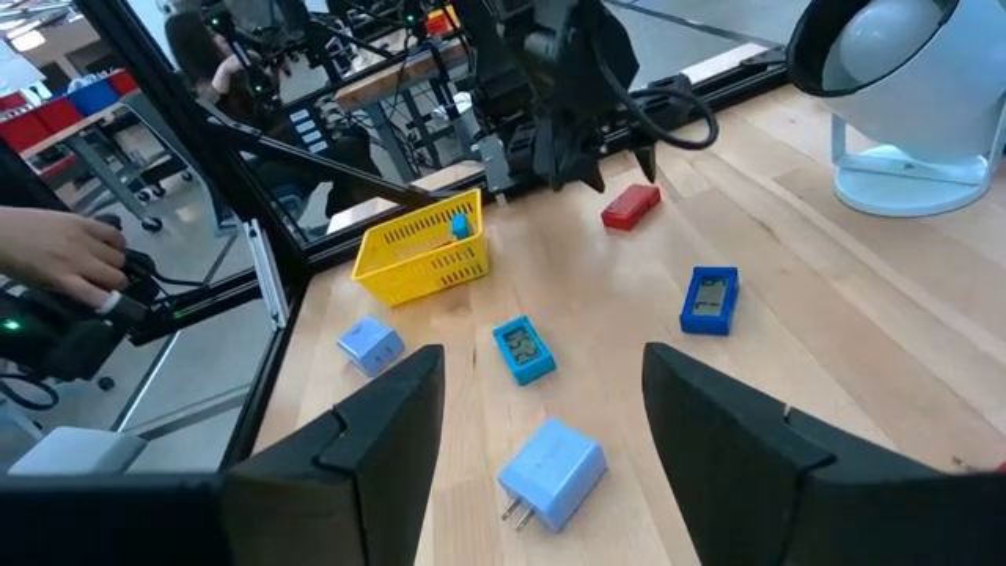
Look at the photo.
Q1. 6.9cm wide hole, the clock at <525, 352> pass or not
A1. yes

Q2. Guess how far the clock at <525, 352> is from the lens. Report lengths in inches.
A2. 16.9

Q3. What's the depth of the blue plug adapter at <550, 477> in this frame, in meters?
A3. 0.313

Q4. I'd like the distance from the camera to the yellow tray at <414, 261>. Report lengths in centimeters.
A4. 53.8

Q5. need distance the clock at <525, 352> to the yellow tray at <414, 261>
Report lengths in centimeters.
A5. 17.7

